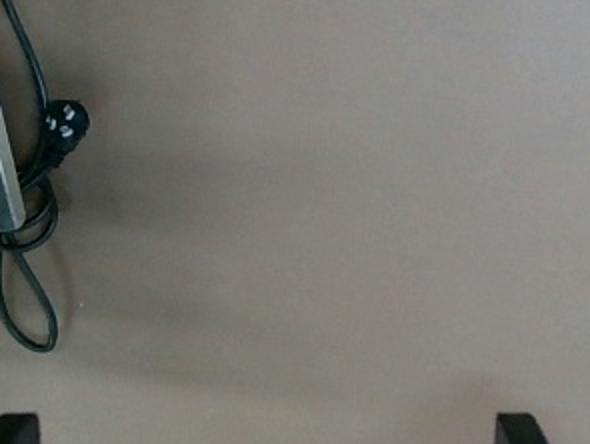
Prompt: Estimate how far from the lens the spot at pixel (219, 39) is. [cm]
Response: 59.8

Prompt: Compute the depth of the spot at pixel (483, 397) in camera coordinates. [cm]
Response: 66.4

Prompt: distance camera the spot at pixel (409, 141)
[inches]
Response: 23.7

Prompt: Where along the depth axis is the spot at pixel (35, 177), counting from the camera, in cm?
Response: 61.9

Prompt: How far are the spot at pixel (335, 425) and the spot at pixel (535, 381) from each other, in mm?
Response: 175

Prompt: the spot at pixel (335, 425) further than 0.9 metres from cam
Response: no

